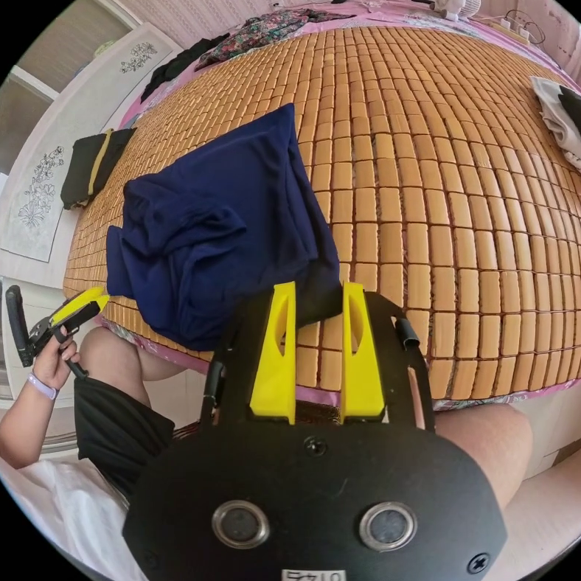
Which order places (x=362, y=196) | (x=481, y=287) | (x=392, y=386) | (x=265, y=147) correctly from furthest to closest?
(x=265, y=147), (x=362, y=196), (x=481, y=287), (x=392, y=386)

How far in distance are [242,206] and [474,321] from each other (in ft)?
0.917

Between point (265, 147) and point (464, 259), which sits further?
point (265, 147)

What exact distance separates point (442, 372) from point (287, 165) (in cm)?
27.3

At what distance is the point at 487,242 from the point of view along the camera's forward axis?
143 mm

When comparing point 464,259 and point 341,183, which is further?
point 341,183

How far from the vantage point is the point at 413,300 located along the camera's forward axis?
16.6 cm

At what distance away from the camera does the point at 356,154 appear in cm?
20.7

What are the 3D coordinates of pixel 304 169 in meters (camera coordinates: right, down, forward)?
(0.014, -0.139, 0.218)

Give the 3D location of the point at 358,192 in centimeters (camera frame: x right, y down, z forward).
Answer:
(7.1, -10.4, 19.9)

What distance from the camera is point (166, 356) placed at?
1.050 ft

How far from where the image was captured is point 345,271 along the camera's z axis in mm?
194

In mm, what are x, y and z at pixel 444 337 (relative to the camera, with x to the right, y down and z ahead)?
(136, 43, 151)

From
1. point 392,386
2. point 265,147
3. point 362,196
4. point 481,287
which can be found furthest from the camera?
point 265,147

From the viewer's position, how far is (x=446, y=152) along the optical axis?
0.164 m

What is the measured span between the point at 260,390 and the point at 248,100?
487 mm

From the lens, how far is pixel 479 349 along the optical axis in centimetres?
13.7

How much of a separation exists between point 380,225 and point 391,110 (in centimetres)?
18.5

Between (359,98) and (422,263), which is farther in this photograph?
(359,98)

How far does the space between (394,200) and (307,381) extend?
20.3 cm

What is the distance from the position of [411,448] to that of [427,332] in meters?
0.149

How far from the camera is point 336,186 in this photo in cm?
20.9

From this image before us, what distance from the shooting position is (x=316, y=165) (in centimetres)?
22.5
